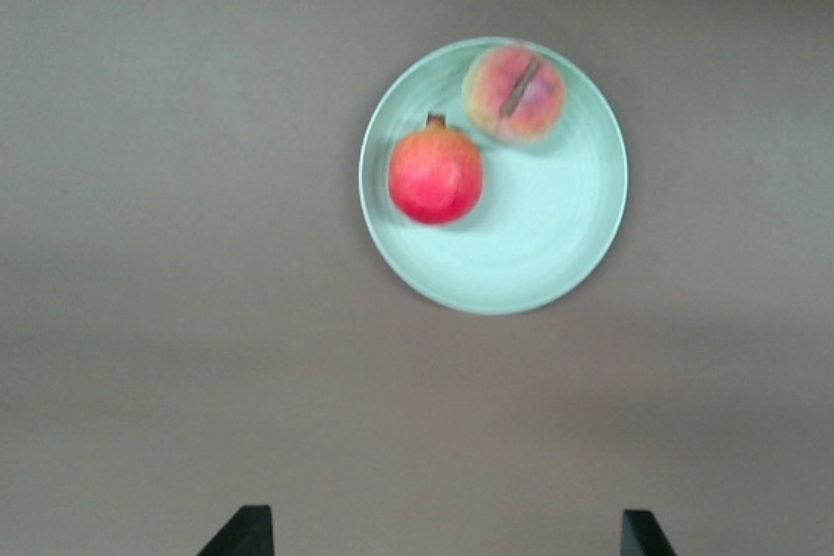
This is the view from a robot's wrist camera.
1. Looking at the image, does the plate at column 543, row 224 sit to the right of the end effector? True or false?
true
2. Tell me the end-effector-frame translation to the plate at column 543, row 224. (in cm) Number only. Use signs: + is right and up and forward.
[6.1, 9.0, 38.0]
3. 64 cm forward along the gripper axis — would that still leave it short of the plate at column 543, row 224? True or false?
false
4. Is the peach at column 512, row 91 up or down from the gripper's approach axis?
up
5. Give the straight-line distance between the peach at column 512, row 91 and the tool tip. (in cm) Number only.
36.9
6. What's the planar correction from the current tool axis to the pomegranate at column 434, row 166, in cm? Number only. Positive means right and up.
[-3.0, 13.3]
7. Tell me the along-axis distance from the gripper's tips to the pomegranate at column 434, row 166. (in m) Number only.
0.308
